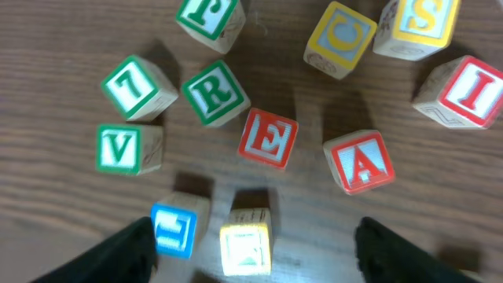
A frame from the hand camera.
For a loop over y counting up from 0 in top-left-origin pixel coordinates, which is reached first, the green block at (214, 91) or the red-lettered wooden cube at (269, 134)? the green block
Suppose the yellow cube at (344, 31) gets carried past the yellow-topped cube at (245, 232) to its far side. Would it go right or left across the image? left
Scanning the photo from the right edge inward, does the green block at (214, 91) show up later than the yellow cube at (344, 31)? yes
